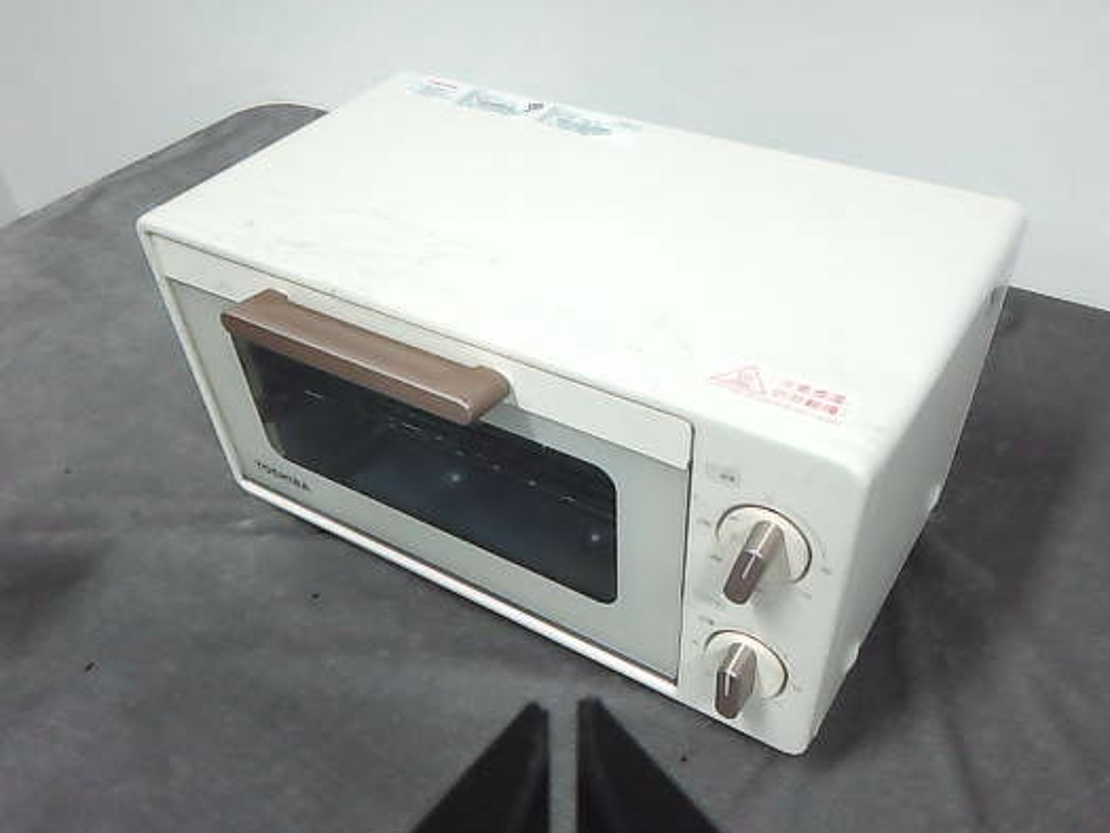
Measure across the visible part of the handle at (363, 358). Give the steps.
True span: about 2.4 cm
Edge pixels: (354, 383), (373, 331)
Span in pixels = sqrt((373 - 354)^2 + (383 - 331)^2) = 55 px
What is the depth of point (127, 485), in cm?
62.7
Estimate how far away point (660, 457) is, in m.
0.36
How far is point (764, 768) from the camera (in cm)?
46.1
